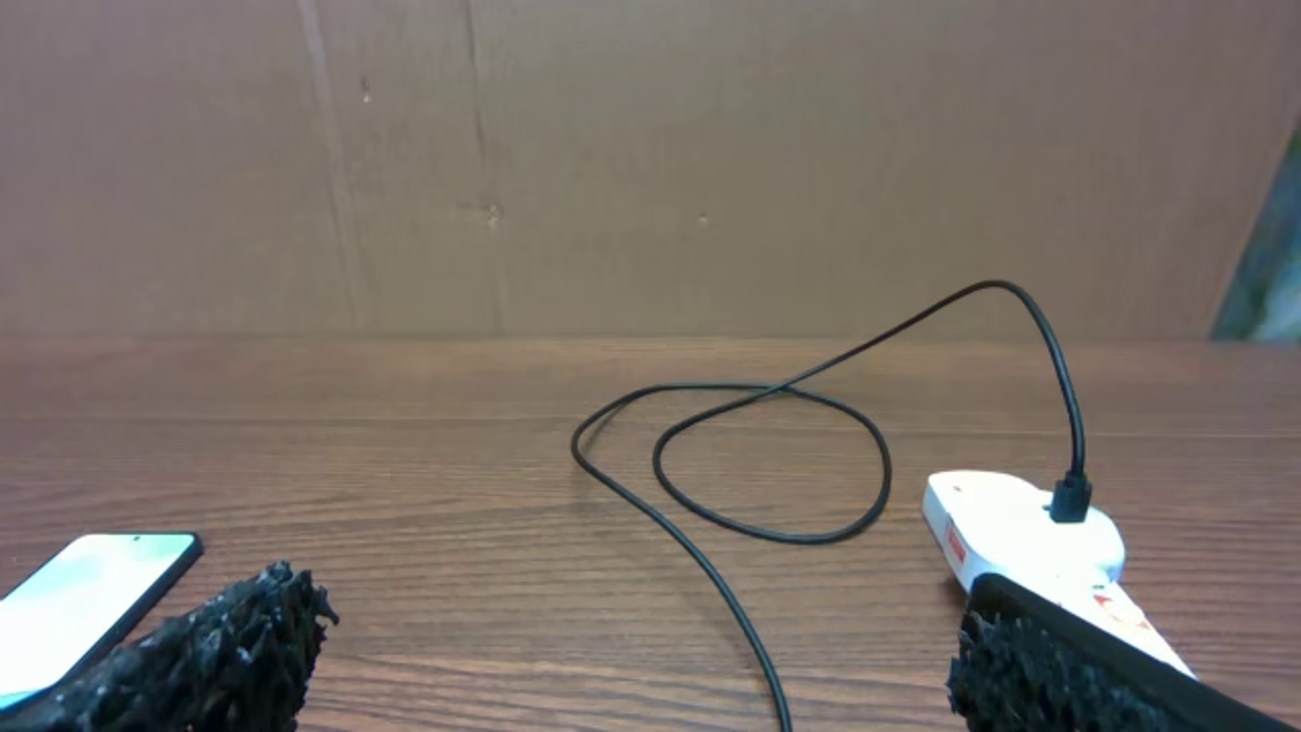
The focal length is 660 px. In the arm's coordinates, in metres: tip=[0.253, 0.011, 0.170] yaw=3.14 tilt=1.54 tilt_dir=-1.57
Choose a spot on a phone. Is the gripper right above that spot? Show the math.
Phone: pixel (74, 608)
Spot straight below the gripper: below the image
Offset right in the image ≈ -0.289 m
Offset up in the image ≈ 0.167 m
Image right, in the arm's axes = (cos(yaw), sin(yaw)) = (cos(3.14), sin(3.14)) = (-1.000, 0.002)
Image up, in the arm's axes = (-sin(yaw), cos(yaw)) = (-0.002, -1.000)
Move = offset right × image right + offset up × image up = -0.289 × (-1.000, 0.002) + 0.167 × (-0.002, -1.000) = (0.289, -0.168) m
Target = tip + move = (0.253, 0.011) + (0.289, -0.168) = (0.542, -0.157) m
Distance to move = √(0.289² + (-0.168)²) = 0.334 m
Lined up (within 0.02 m)? 0.334 ≥ 0.02, so no
